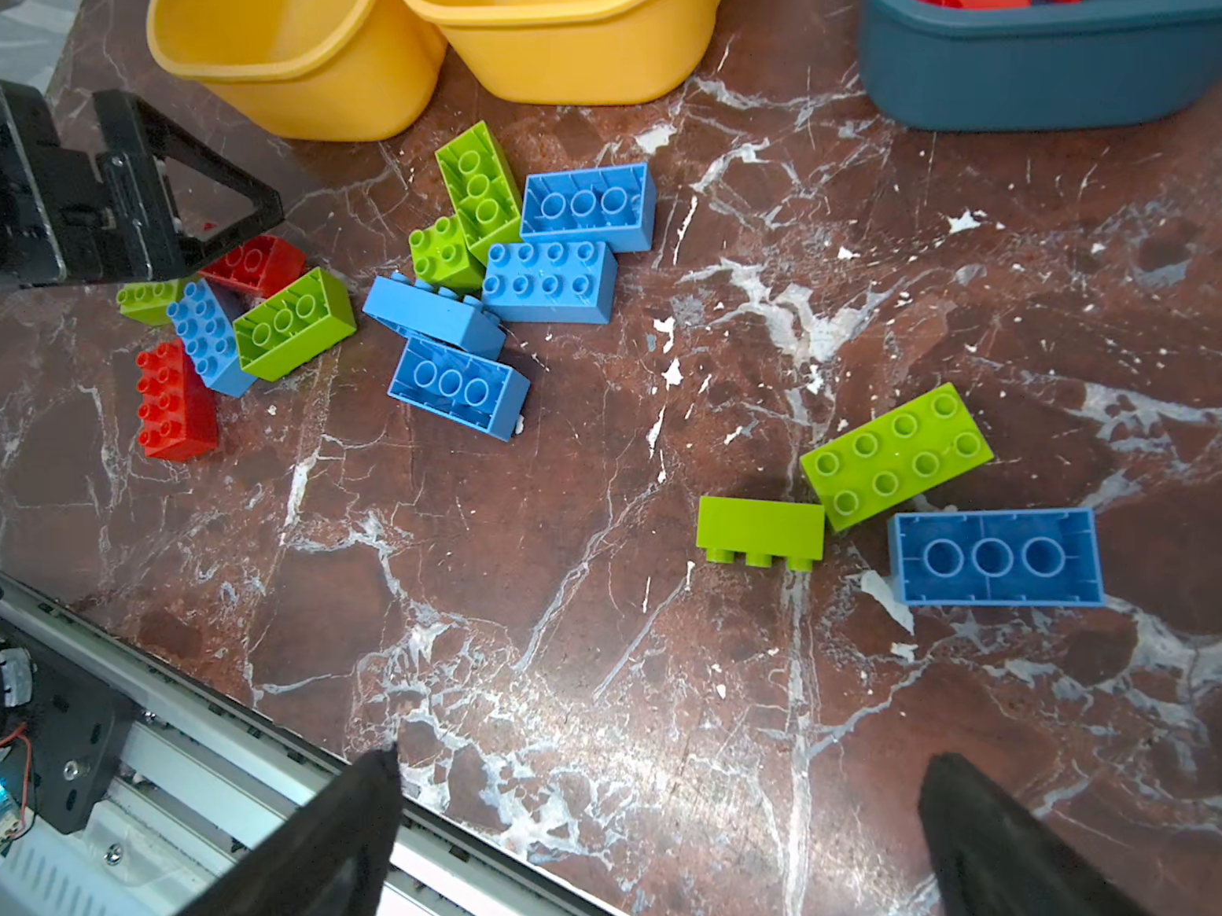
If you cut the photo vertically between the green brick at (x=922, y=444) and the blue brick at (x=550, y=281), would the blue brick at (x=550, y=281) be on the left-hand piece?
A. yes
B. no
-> A
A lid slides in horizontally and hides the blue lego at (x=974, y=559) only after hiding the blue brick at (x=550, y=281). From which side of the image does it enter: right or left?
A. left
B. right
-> A
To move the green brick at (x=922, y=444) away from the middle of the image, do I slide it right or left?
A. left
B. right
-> B
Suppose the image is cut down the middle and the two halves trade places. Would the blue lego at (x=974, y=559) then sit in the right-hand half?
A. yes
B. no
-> B
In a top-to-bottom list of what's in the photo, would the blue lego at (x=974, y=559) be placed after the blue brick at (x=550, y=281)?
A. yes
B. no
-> A
